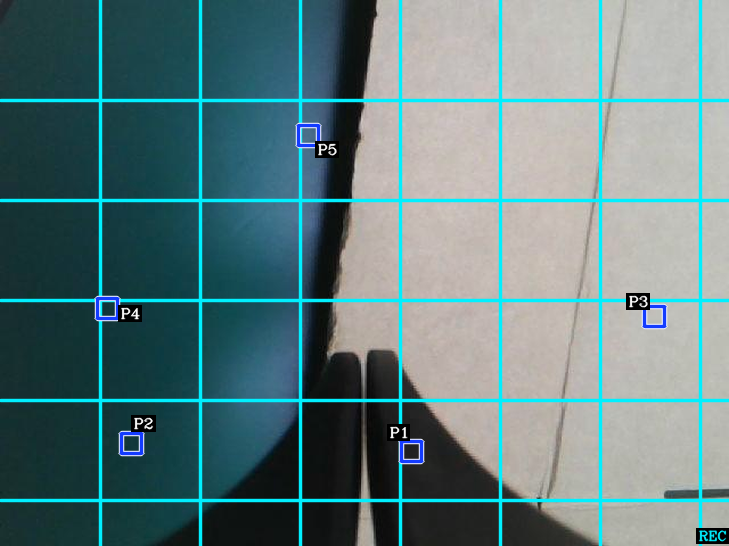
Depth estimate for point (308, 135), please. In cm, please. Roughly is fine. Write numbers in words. Eighteen centimetres
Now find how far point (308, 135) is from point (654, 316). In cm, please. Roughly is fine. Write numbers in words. Fifteen centimetres
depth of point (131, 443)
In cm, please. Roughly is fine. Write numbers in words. Eighteen centimetres
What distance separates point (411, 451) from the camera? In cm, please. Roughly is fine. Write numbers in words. Eight centimetres
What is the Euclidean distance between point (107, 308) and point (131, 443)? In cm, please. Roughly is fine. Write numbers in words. Four centimetres
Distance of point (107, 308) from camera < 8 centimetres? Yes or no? No
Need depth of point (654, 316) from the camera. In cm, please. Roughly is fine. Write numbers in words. Twenty-three centimetres
